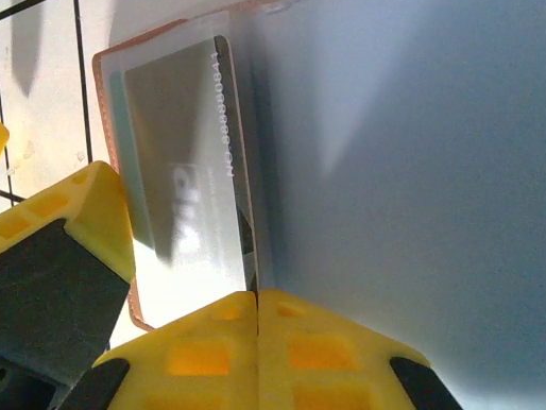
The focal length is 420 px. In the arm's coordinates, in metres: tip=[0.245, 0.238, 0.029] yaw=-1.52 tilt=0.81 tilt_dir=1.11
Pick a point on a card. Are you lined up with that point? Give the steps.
Card: at (184, 176)
Where the gripper would land, going straight down: (300, 290)
Error right in the image ≈ -0.036 m
Error up in the image ≈ 0.027 m
Image right, in the arm's axes = (cos(yaw), sin(yaw)) = (cos(-1.52), sin(-1.52)) = (0.051, -0.999)
Image up, in the arm's axes = (-sin(yaw), cos(yaw)) = (0.999, 0.051)
Move = error right × image right + error up × image up = -0.036 × (0.051, -0.999) + 0.027 × (0.999, 0.051) = (0.025, 0.037) m
Target = tip + move = (0.245, 0.238) + (0.025, 0.037) = (0.270, 0.275) m
Distance to move = √(0.025² + 0.037²) = 0.045 m
Lined up (within 0.02 m)? 0.045 ≥ 0.02, so no
